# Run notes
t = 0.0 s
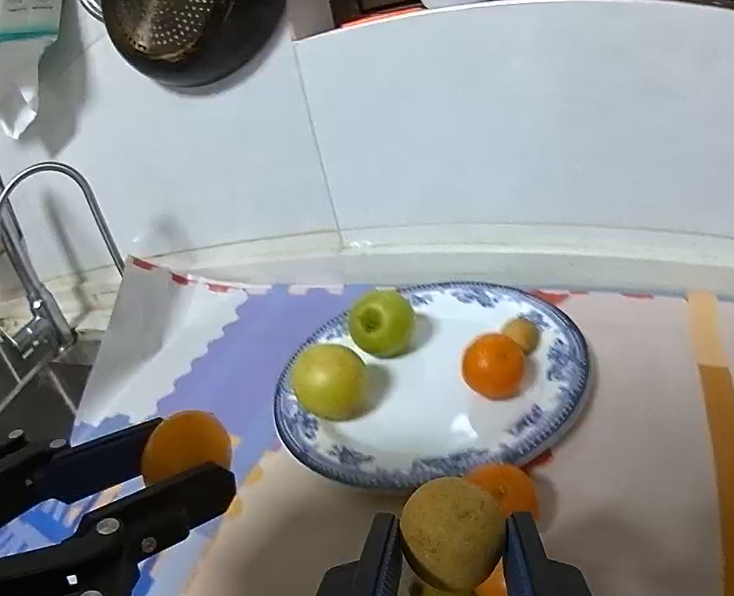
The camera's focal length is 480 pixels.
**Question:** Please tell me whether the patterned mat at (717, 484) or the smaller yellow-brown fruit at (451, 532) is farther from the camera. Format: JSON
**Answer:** {"estimate": "patterned mat"}

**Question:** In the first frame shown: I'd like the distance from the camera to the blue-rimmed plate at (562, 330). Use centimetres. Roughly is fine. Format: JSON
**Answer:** {"estimate_cm": 32}

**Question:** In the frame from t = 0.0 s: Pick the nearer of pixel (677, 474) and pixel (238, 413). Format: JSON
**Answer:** {"estimate": "pixel (677, 474)"}

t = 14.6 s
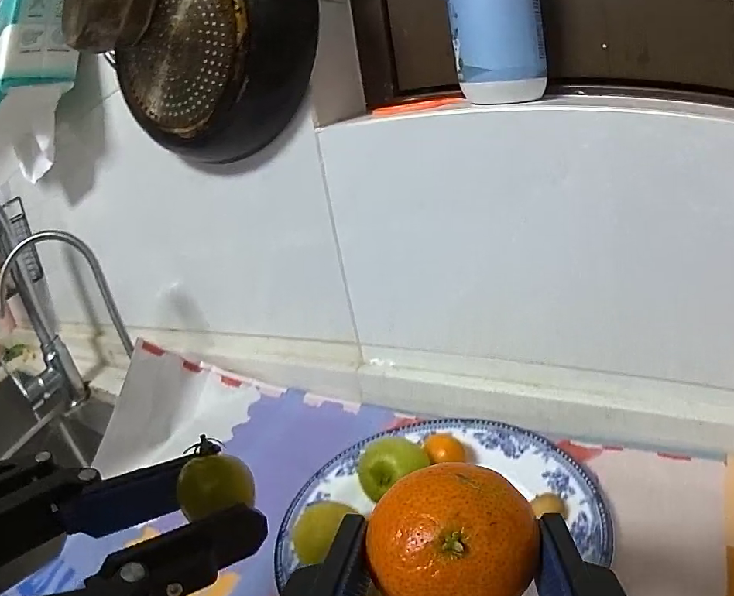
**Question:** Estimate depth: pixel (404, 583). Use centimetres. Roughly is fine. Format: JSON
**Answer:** {"estimate_cm": 9}

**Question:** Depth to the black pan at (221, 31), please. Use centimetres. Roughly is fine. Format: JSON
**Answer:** {"estimate_cm": 29}

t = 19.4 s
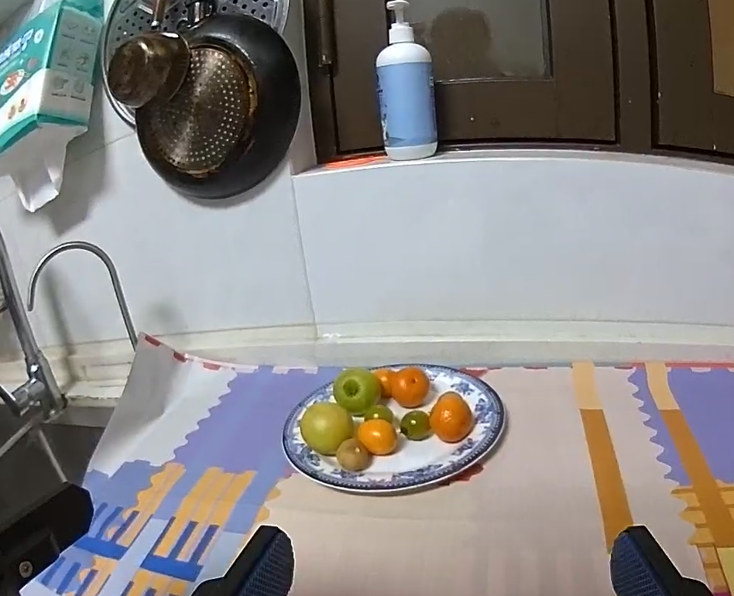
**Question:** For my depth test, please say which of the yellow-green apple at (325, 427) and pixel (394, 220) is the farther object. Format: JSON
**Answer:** {"estimate": "pixel (394, 220)"}

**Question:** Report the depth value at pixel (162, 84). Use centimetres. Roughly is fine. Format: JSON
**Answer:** {"estimate_cm": 47}

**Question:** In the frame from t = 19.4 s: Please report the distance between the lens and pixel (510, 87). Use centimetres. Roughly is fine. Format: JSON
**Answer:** {"estimate_cm": 50}

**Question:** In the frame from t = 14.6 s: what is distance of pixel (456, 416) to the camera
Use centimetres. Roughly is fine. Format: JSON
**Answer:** {"estimate_cm": 37}

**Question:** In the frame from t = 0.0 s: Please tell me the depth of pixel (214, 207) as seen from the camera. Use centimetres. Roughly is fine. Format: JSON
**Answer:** {"estimate_cm": 50}

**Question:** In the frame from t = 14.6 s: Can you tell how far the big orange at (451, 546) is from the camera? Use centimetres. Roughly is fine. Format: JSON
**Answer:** {"estimate_cm": 9}

